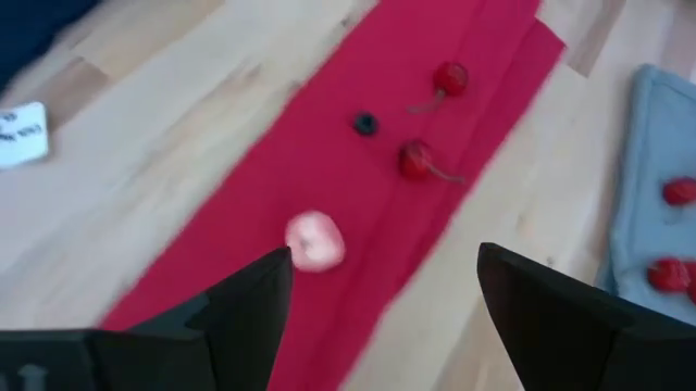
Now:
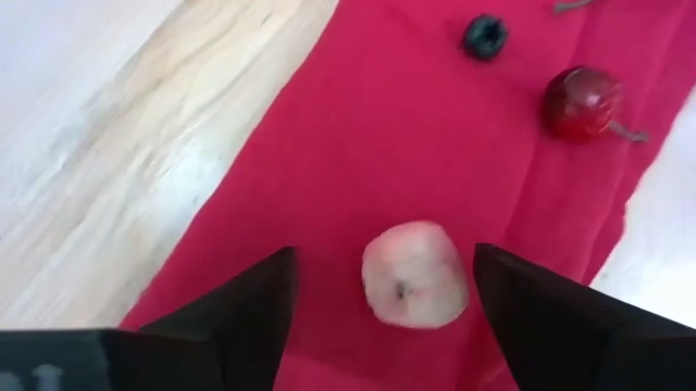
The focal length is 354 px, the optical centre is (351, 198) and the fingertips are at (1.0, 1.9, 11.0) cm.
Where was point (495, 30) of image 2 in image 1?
[369, 120]
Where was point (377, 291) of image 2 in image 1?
[294, 246]
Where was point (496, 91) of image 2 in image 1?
[373, 151]
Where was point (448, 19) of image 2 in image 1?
[348, 114]
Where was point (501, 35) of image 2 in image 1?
[373, 122]
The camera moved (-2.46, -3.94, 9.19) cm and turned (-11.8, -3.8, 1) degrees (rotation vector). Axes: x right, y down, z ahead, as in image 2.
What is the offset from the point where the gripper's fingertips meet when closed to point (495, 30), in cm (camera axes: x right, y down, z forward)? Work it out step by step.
In image 1: (369, 120)
Lens distortion: small
With the camera's turn undone = (369, 120) rotated by (11.8, 3.8, -1) degrees = (393, 37)
Disparity in x = 393 - 495 = -102 px
Pixels from centre = 393 - 351 = 42 px
Depth = (focal length × move right - pixels from centre × move ahead) / disparity = (354 × (-2.46) - 42 × 9.19) / (-102) = (-870.84 - 385.98) / (-102) = -1256.82 / (-102) = 12.3 cm
Right of the camera = (x - centre x) × depth / focal length = (495 - 351) × 12.3 / 354 = 5.0 cm
Down from the camera = (y - centre y) × depth / focal length = (30 - 198) × 12.3 / 354 = -5.8 cm
Offset = (right, down, depth) - fingertips = (5.0, -5.8, 12.3) - (1.0, 1.9, 11.0) = (4.0, -7.7, 1.3) cm
If I closed now, would that point be between the fingertips? no
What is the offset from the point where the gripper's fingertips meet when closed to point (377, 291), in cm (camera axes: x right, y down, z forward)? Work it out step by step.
In image 1: (294, 246)
Lens distortion: small
With the camera's turn undone = (294, 246) rotated by (11.8, 3.8, -1) degrees = (318, 173)
Disparity in y = 173 - 291 = -118 px
Pixels from centre = 173 - 198 = -25 px
Depth = (focal length × move down - pixels from centre × move ahead) / disparity = (354 × (-3.94) - (-25) × 9.19) / (-118) = (-1394.76 - (-229.75)) / (-118) = -1165.01 / (-118) = 9.9 cm
Right of the camera = (x - centre x) × depth / focal length = (377 - 351) × 9.9 / 354 = 0.7 cm
Down from the camera = (y - centre y) × depth / focal length = (291 - 198) × 9.9 / 354 = 2.6 cm
Offset = (right, down, depth) - fingertips = (0.7, 2.6, 9.9) - (1.0, 1.9, 11.0) = (-0.3, 0.7, -1.1) cm
If I closed now, would that point be between the fingertips? yes
